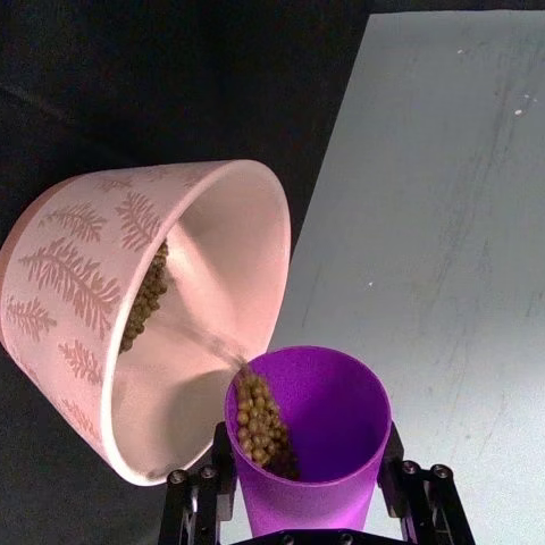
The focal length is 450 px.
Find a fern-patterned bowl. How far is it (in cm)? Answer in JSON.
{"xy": [144, 405], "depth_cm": 21.1}
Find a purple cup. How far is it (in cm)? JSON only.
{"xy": [332, 397], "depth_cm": 16.3}
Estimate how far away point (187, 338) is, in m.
0.243
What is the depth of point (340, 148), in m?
0.776
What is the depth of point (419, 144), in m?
0.732
